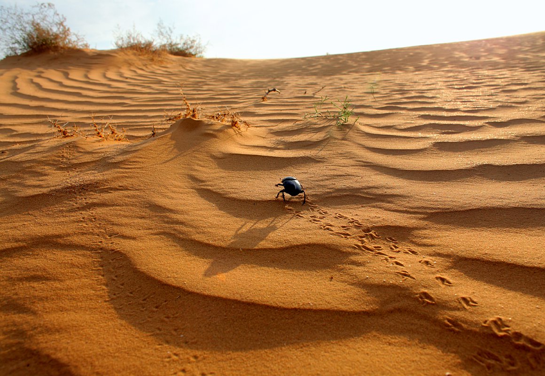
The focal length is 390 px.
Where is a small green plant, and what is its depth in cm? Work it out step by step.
Location: (327, 113)
Edges: (305, 113), (358, 116)
Apparent size = √((358 − 305)² + (116 − 113)²) = 53 px
Physical size ≈ 12.0 cm
Depth = focal length × physical size / apparent size = 390 × 12.0 / 53 = 88.3 cm
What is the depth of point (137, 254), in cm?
41.2
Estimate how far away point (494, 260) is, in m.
0.39
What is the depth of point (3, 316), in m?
0.34
